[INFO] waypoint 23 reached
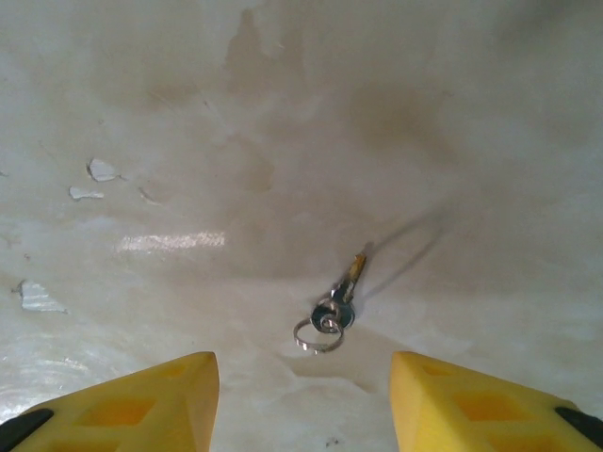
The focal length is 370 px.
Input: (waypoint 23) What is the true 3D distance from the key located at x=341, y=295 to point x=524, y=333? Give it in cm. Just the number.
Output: 5.9
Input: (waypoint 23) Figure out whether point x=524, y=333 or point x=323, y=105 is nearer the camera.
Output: point x=323, y=105
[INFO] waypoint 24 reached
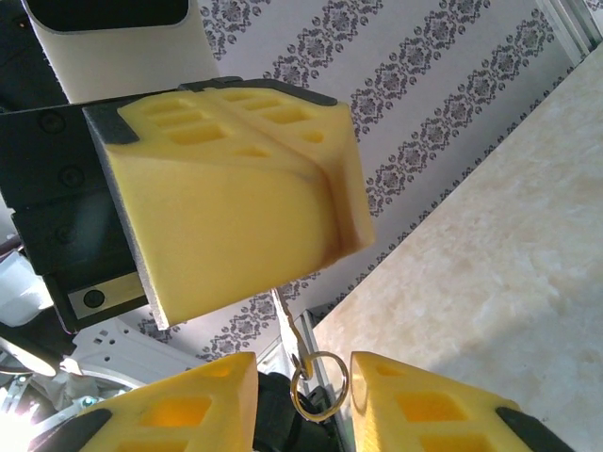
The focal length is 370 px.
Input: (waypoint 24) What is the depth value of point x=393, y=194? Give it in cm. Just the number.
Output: 72.6
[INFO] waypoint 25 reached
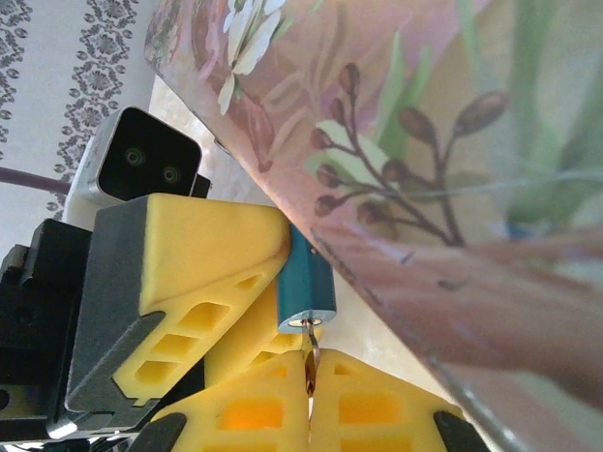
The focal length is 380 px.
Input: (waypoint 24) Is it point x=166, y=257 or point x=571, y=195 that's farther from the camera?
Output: point x=571, y=195
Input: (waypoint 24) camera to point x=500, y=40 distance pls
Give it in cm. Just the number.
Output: 66.7
